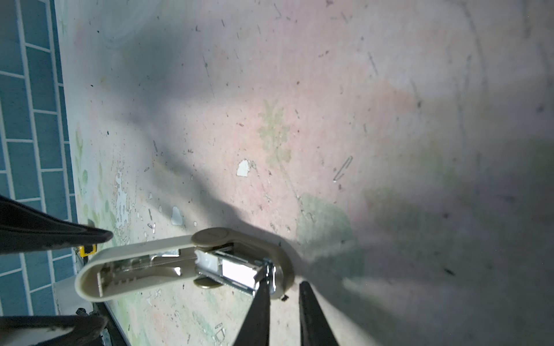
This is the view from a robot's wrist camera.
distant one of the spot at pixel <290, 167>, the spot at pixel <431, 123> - the spot at pixel <290, 167>
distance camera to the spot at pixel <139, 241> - 24 centimetres
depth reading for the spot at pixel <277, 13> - 10 centimetres
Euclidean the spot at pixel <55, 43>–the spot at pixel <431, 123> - 71 centimetres
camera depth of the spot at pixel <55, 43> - 43 centimetres
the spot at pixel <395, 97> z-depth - 7 centimetres
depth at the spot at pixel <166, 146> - 18 centimetres
